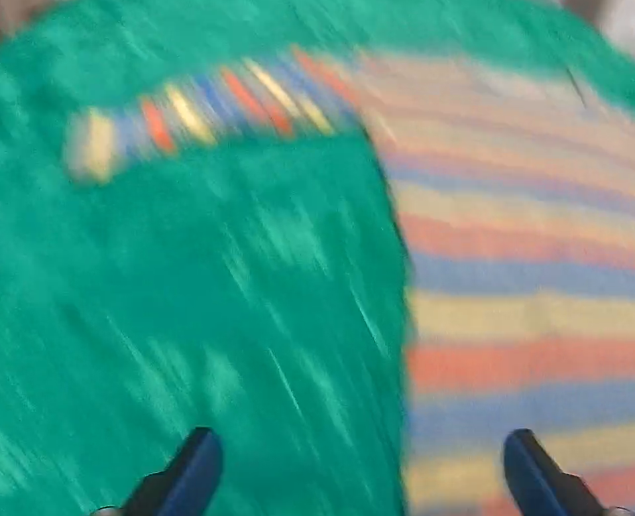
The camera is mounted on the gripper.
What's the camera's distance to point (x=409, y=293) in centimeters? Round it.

20 cm

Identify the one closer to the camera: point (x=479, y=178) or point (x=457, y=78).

point (x=479, y=178)

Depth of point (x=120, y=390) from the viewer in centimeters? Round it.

17 cm

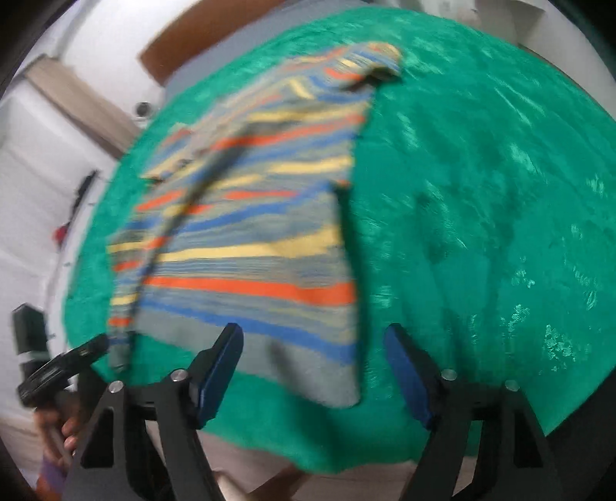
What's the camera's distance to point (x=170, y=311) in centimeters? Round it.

18 cm

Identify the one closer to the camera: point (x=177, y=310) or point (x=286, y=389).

point (x=286, y=389)

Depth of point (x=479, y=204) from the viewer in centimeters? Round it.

10 cm

